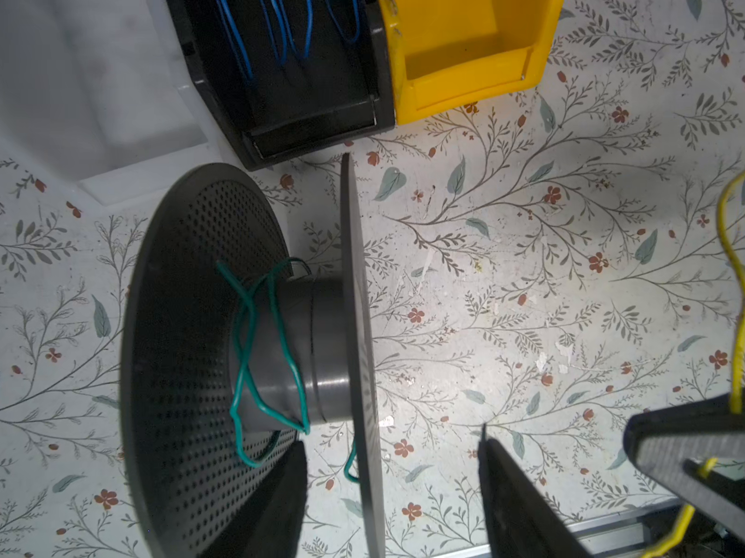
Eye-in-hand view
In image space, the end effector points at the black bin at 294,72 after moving up.
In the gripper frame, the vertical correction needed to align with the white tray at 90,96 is 0.098 m up.
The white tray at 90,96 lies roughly 0.346 m from the fingertips.
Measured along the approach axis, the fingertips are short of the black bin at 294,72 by 0.245 m.
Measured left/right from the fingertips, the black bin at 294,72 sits 0.078 m left.
